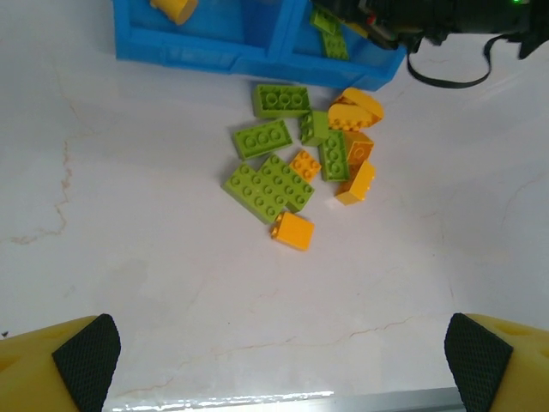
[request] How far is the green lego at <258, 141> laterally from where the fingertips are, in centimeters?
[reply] 2.2 cm to the left, approximately.
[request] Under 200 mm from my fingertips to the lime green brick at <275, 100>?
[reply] No
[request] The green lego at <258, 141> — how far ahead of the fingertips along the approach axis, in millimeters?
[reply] About 294 mm.
